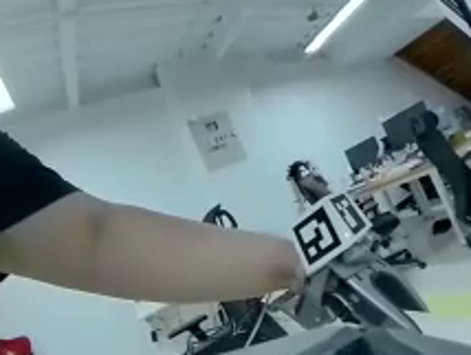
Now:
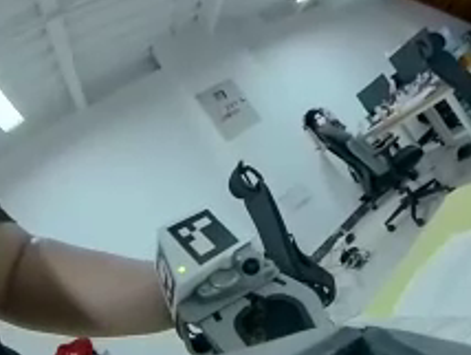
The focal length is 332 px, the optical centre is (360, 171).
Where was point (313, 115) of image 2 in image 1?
[298, 167]
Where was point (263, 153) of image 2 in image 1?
[242, 193]
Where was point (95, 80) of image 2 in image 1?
[93, 84]
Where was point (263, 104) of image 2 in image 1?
[251, 143]
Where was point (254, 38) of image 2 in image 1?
[256, 77]
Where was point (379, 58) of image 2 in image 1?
[373, 120]
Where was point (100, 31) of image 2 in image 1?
[109, 39]
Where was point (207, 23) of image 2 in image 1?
[215, 54]
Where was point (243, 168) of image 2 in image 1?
[219, 211]
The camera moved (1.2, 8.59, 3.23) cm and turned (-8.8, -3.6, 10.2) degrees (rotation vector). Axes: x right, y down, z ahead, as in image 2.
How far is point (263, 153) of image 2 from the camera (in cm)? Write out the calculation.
Match in image 1: (242, 193)
Lens distortion: small
Corrected for the turn = (242, 193) rotated by (8.8, 3.6, -10.2) degrees = (266, 161)
Parallax in y = 161 - 153 = 8 px, too small to triangulate
Depth ≈ 353.3 cm
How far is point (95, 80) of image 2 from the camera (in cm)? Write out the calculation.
Match in image 1: (93, 84)
Lens distortion: too large to triangulate
Depth ≈ 286.8 cm
